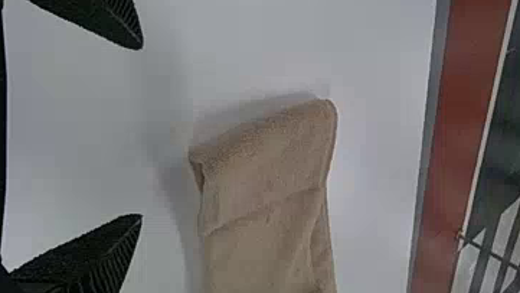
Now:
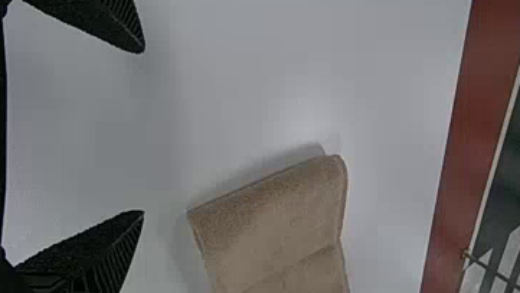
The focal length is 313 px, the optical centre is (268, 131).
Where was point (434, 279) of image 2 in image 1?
[430, 261]
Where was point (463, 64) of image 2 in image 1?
[446, 47]
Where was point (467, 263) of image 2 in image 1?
[461, 244]
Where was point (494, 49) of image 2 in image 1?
[477, 32]
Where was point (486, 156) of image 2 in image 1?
[474, 138]
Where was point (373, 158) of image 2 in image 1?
[353, 124]
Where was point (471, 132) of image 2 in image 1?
[459, 114]
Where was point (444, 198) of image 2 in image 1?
[435, 181]
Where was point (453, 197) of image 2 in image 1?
[444, 179]
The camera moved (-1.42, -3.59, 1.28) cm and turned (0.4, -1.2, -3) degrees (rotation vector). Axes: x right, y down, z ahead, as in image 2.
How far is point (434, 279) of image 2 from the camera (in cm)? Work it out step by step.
Same point in image 1: (430, 261)
Lens distortion: small
Corrected for the turn = (430, 261) rotated by (-0.4, 1.2, 3) degrees = (432, 274)
Shift in y = 274 - 279 = -5 px, too small to triangulate
Depth ~ 287.9 cm
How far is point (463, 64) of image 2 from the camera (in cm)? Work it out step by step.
Same point in image 1: (446, 47)
Lens distortion: small
Corrected for the turn = (446, 47) rotated by (-0.4, 1.2, 3) degrees = (459, 58)
Shift in y = 58 - 64 = -6 px, too small to triangulate
Depth ~ 196.5 cm
